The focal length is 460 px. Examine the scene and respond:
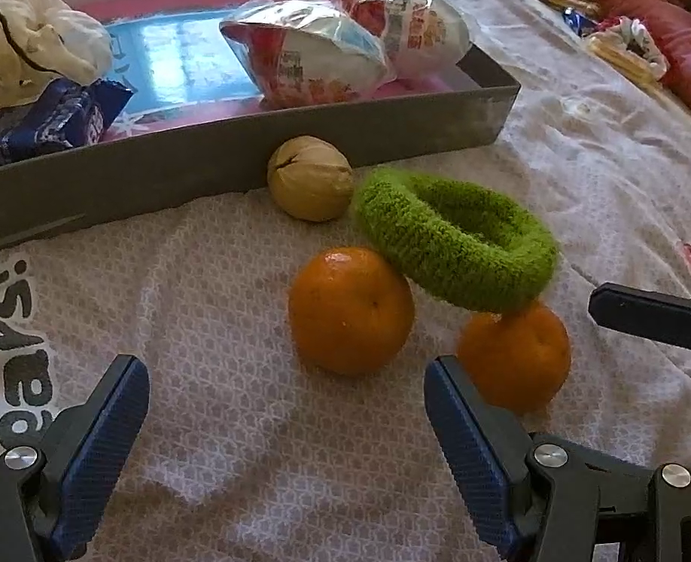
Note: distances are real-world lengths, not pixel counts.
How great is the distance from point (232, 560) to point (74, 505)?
0.184 feet

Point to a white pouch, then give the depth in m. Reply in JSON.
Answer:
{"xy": [16, 54], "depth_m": 0.124}

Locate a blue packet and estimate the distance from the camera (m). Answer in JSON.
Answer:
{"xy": [39, 125], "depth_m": 0.136}

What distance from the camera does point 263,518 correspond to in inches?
4.50

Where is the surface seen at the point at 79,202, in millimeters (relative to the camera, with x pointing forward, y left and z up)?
(145, 95, 27)

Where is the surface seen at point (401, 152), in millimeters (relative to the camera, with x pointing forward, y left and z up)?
(212, -27, 60)

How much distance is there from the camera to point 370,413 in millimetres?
139

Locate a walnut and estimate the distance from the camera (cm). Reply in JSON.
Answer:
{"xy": [310, 178], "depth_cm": 16.0}

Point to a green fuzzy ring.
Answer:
(452, 239)

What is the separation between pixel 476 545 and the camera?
0.121m

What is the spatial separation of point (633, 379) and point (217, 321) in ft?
0.552

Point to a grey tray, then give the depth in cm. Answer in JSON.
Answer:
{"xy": [178, 182], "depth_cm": 16.1}

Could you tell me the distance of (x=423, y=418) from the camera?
0.466 feet

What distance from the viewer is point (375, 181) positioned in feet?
0.482

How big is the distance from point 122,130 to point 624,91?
1.331 ft

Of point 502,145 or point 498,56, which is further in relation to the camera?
point 498,56

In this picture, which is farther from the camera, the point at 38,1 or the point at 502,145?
the point at 502,145

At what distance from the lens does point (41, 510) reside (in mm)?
61

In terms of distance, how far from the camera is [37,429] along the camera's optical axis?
0.102m

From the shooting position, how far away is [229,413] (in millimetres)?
126

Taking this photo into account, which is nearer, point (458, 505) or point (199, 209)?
point (458, 505)

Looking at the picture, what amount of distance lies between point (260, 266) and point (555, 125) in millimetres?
238
